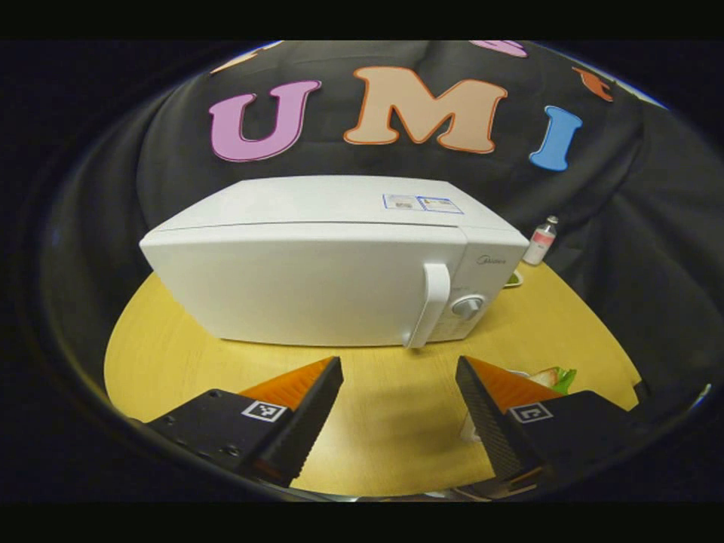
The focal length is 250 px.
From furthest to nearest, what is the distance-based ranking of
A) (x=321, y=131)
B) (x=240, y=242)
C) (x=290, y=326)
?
(x=321, y=131) > (x=290, y=326) > (x=240, y=242)

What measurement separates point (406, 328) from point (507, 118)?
57.8 cm

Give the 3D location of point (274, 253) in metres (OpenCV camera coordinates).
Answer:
(-0.079, -0.018, 0.207)

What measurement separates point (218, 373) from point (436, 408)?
1.089 ft

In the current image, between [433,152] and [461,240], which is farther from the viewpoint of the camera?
[433,152]

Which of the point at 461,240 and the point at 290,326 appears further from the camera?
the point at 290,326

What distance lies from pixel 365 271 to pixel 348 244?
1.52 inches

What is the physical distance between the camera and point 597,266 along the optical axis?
620 millimetres

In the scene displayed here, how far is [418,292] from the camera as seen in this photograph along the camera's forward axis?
0.816 ft

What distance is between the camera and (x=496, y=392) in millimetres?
85

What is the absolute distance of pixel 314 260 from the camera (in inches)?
8.42

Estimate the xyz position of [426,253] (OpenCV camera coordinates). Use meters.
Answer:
(0.057, -0.018, 0.208)

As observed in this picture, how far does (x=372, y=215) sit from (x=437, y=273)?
0.088 metres

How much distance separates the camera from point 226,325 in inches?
12.01

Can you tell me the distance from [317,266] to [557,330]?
488 mm

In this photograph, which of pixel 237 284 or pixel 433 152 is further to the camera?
pixel 433 152

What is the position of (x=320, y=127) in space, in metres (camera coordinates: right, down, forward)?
(-0.108, -0.365, 0.449)

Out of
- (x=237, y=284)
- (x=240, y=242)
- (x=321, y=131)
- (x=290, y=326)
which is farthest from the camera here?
(x=321, y=131)

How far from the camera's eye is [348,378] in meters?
0.312

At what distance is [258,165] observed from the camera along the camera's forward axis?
0.518 m

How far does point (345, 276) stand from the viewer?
229 mm

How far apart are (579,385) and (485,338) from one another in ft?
0.744

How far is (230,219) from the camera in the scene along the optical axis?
0.742 feet
